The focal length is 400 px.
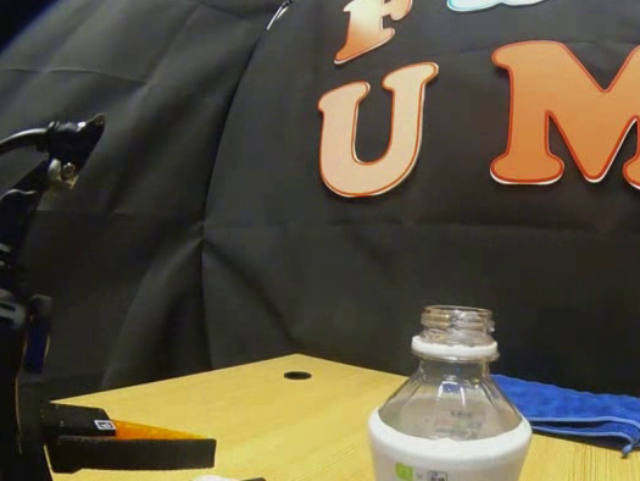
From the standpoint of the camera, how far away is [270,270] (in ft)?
3.05

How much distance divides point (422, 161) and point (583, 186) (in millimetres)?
282

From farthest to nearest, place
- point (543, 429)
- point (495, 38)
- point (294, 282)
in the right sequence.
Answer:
point (294, 282) → point (495, 38) → point (543, 429)

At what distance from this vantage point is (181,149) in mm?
1106

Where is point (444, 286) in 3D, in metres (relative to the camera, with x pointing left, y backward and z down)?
(-0.208, -0.628, 0.086)

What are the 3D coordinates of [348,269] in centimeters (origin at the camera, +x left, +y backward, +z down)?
(-5.5, -76.8, 6.4)

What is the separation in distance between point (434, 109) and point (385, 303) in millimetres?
417

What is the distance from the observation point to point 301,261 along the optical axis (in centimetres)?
85.7

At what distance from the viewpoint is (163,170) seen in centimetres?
107.3

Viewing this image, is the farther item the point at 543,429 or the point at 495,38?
the point at 495,38

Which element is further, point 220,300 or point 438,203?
point 220,300

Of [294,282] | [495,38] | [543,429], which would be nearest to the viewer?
[543,429]

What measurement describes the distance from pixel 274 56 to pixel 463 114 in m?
0.70

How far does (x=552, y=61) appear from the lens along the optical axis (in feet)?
1.67

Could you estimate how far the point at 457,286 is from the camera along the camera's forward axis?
612 mm

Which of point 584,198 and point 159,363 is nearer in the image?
point 584,198

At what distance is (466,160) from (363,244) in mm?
260

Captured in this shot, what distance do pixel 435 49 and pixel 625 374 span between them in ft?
2.49

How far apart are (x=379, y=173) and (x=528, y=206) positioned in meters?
0.29

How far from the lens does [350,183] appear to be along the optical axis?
77.6cm

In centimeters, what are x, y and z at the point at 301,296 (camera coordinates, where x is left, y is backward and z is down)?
(4.1, -85.3, 13.4)

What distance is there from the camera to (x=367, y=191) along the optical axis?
29.37 inches

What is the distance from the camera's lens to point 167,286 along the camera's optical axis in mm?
1018
